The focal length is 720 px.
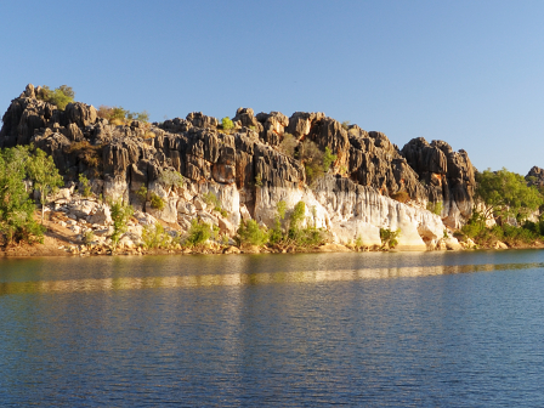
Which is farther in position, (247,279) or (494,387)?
(247,279)

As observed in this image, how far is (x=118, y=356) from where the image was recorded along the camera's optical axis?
2789cm

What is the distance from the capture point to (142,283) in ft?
201

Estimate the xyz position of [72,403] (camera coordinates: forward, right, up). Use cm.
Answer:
(2090, -549, -561)

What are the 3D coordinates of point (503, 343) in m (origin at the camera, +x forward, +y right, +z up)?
(29.98, 10.00, -6.04)

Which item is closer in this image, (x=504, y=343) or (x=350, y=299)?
(x=504, y=343)

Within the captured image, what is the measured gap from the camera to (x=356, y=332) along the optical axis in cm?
3393

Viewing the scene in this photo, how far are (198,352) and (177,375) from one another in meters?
4.23

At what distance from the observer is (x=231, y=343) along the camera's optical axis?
30896 millimetres

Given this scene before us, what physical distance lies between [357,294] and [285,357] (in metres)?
26.6

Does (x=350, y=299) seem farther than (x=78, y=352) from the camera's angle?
Yes

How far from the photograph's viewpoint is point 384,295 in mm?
52752

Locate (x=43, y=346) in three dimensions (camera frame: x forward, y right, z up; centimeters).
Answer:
(3042, -909, -581)

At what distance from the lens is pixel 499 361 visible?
25.8 metres

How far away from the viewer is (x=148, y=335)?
32849mm

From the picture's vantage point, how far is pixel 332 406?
19881 mm

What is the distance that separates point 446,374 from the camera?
935 inches

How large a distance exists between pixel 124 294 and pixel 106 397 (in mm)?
30576

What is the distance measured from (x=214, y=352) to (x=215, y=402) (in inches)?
315

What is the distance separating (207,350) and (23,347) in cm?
733

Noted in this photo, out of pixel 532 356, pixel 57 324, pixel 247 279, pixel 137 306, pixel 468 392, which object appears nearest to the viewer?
pixel 468 392

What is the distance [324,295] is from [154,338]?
2205 cm

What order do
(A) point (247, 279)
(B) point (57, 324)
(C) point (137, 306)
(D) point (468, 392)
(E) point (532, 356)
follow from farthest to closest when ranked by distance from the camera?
1. (A) point (247, 279)
2. (C) point (137, 306)
3. (B) point (57, 324)
4. (E) point (532, 356)
5. (D) point (468, 392)
